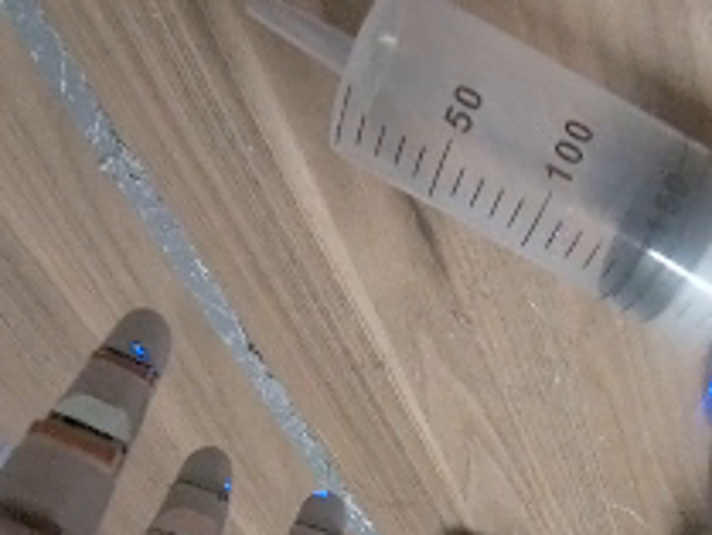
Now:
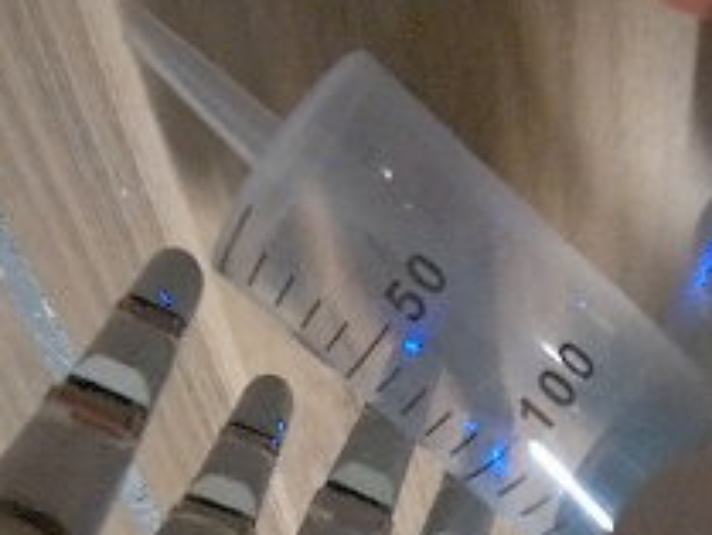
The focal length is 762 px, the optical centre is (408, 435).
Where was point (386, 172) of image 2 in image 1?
[434, 48]
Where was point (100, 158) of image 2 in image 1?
[230, 126]
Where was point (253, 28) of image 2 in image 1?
out of view
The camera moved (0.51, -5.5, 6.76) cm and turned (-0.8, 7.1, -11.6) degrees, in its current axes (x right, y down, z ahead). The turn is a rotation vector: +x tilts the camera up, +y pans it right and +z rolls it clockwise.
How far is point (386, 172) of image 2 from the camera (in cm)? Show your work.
Match in image 1: (434, 48)
Lens distortion: small, but non-square pixels can throw off triangulation
Depth by eye ~ 12.6 cm
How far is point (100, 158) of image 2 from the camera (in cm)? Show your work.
Match in image 1: (230, 126)
Lens distortion: small, but non-square pixels can throw off triangulation
Depth by eye ~ 20.1 cm
